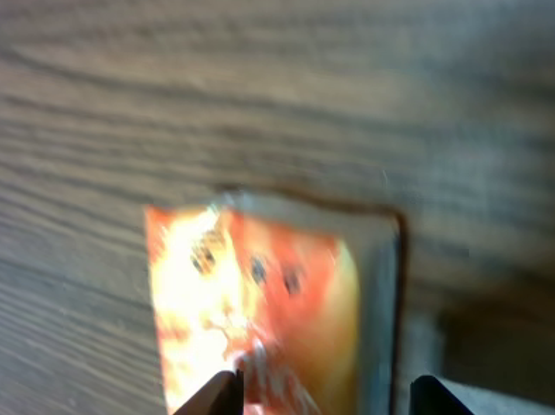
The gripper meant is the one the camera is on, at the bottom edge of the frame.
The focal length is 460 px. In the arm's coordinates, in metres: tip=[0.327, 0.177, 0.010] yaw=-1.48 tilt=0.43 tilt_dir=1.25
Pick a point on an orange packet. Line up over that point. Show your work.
Orange packet: at (292, 324)
Where the gripper would land: (340, 381)
Error right in the image: about -0.012 m
Error up in the image: about 0.011 m
Image right, in the arm's axes = (cos(yaw), sin(yaw)) = (cos(-1.48), sin(-1.48)) = (0.091, -0.996)
Image up, in the arm's axes = (-sin(yaw), cos(yaw)) = (0.996, 0.091)
Move = error right * image right + error up * image up = -0.012 * (0.091, -0.996) + 0.011 * (0.996, 0.091) = (0.010, 0.013) m
New position = tip + move = (0.327, 0.177) + (0.010, 0.013) = (0.337, 0.190) m
Distance to move = sqrt(0.010^2 + 0.013^2) = 0.016 m
Lined up before moving (within 0.02 m)? 0.016 < 0.02, so yes
